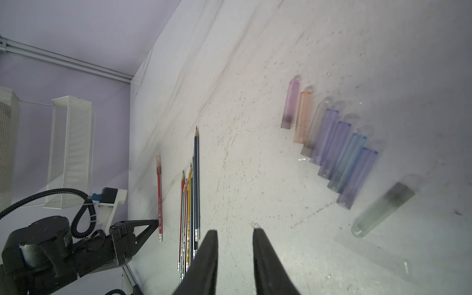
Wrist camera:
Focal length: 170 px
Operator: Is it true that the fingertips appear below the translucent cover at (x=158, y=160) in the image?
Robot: yes
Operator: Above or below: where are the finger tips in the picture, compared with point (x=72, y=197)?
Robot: below
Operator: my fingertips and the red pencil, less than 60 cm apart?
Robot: yes
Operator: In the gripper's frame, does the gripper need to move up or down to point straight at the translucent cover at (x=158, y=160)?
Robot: down
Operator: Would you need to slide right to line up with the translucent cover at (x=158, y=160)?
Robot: no
